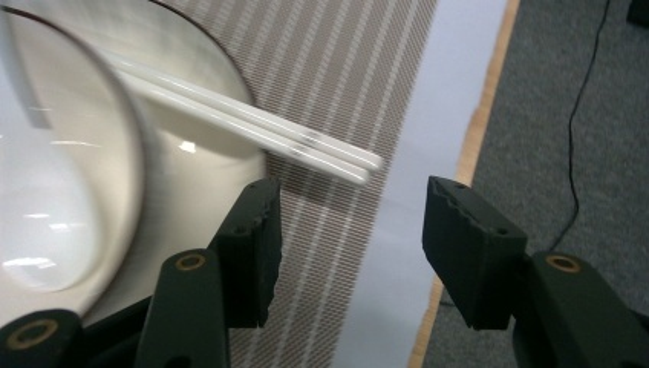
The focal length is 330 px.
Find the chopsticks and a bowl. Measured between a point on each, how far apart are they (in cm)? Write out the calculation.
Chopsticks: pixel (253, 124), depth: about 13.8 cm
Bowl: pixel (68, 170), depth: about 15.3 cm
Difference in the image plane: about 9.1 cm
Depth difference = 15.3 - 13.8 = 1.5 cm
Straight-line distance = sqrt(difference in the image plane^2 + depth difference^2) = sqrt(9.1^2 + 1.5^2) = 9.2 cm
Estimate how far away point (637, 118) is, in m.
0.883
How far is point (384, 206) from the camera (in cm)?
17.1
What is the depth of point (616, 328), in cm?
5.1
